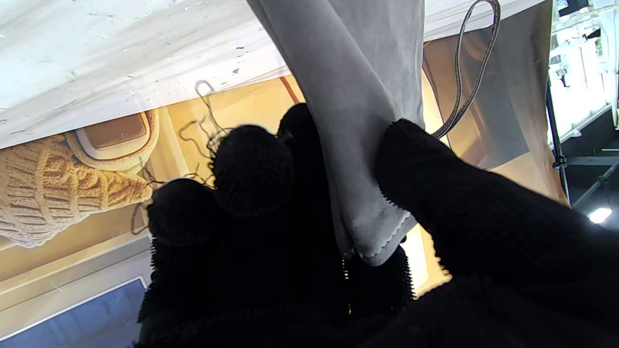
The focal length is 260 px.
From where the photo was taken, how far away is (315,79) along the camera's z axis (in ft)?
0.315

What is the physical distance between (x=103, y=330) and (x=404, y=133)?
1.805 feet

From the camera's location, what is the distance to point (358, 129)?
0.327 feet

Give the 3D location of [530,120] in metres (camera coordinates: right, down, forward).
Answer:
(0.748, -0.179, 0.879)

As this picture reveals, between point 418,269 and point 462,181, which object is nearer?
point 462,181

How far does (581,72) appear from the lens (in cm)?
338.3

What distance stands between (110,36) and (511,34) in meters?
1.075

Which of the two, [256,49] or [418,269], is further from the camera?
[418,269]

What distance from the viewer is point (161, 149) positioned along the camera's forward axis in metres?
0.462

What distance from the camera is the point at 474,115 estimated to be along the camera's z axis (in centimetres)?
77.1

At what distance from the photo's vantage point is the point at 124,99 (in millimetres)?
358

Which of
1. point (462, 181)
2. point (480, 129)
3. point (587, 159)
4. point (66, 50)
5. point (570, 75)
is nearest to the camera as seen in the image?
point (462, 181)

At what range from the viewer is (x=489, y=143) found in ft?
2.579

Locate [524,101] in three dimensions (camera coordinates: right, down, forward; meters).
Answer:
(0.721, -0.240, 0.869)

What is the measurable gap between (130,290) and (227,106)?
357 mm

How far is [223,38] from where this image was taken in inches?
10.78

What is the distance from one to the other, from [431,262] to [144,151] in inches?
26.46

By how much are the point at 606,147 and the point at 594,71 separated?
134.3 cm

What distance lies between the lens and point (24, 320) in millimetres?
378

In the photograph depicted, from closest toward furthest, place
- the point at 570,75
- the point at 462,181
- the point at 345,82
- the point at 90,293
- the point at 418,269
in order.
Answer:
the point at 462,181 < the point at 345,82 < the point at 90,293 < the point at 418,269 < the point at 570,75

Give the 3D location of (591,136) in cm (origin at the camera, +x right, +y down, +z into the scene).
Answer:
(421.4, -56.3, 384.5)

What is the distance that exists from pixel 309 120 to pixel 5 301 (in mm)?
554

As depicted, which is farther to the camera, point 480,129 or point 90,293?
point 480,129
